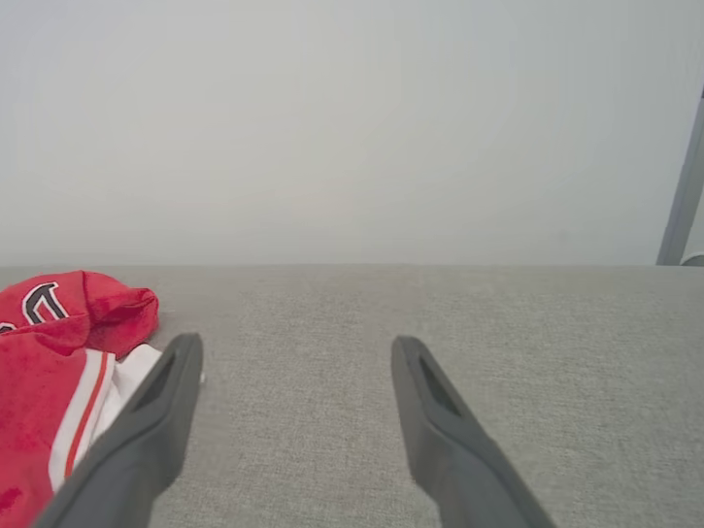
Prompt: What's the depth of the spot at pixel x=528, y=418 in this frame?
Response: Around 26.6 centimeters.

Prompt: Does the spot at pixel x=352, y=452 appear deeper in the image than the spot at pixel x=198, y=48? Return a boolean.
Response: False

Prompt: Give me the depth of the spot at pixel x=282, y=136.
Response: Around 54.3 centimeters.

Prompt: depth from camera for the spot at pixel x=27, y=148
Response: Around 57.2 centimeters.

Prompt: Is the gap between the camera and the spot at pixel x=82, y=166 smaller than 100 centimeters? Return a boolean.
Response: True

